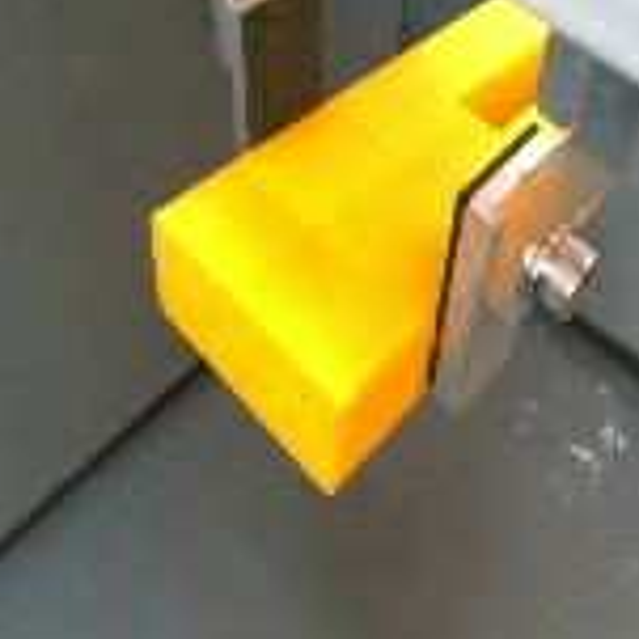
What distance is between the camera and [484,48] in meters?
0.20

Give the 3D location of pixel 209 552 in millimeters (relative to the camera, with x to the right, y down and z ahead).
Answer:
(-39, 63, 234)

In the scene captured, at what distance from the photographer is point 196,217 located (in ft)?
0.47

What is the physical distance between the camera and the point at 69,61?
246 millimetres

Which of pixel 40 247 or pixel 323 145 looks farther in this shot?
pixel 40 247

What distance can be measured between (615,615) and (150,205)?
8.06 inches

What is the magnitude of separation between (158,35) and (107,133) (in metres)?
0.04

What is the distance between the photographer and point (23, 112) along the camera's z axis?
0.776 feet

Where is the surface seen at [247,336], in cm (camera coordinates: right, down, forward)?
(-1.4, 0.3, 13.1)

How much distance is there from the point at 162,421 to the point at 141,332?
2.8 cm

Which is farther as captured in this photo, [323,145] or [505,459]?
[505,459]

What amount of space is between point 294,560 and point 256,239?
12.0cm

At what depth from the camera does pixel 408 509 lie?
0.24 meters

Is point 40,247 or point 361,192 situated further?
point 40,247

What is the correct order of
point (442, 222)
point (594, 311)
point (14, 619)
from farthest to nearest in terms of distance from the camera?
point (594, 311), point (14, 619), point (442, 222)

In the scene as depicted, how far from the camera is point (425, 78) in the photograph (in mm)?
185

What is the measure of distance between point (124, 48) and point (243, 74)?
12.5 cm

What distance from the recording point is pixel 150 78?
0.26 metres

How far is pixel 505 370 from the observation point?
0.28 meters

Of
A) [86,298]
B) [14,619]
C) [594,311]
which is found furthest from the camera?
[594,311]

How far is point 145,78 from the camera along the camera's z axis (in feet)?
0.86

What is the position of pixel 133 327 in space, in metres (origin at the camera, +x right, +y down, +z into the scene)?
(-0.071, 0.003, 0.255)

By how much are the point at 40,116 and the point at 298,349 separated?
160 mm
